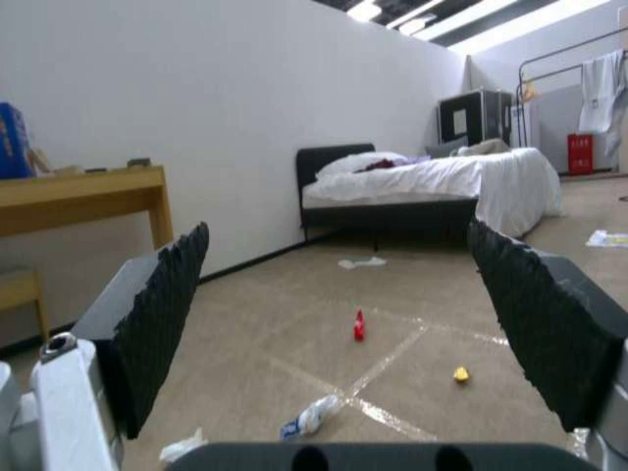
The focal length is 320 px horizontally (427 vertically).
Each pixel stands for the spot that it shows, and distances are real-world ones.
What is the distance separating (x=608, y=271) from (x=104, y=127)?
3253mm

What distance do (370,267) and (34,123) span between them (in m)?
2.409

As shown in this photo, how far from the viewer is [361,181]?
9.707 feet

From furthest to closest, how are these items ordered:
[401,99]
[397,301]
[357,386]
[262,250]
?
1. [401,99]
2. [262,250]
3. [397,301]
4. [357,386]

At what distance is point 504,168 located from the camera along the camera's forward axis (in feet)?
7.468

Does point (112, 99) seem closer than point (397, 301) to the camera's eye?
No

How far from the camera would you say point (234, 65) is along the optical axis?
304.1 centimetres

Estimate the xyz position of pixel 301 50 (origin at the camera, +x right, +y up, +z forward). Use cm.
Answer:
(-15.0, 158.7, 361.4)

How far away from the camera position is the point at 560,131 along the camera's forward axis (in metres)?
5.297

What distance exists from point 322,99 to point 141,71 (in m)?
1.995

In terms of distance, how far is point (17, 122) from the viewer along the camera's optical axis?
1.716 metres

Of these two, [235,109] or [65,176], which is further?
[235,109]

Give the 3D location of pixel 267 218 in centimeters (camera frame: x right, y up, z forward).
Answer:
(-48.3, 13.2, 326.4)

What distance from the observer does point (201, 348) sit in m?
1.637

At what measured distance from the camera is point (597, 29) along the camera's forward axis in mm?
4822

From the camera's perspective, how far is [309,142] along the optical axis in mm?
3672

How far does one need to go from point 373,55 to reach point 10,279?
168.38 inches

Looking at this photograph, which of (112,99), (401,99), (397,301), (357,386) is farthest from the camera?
(401,99)

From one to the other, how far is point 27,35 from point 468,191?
118.52 inches

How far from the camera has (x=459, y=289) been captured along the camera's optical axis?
1794 mm

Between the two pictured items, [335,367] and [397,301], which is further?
[397,301]

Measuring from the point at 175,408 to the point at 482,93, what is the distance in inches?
218.07

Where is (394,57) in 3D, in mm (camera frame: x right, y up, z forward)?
(1226, 2049, 4851)
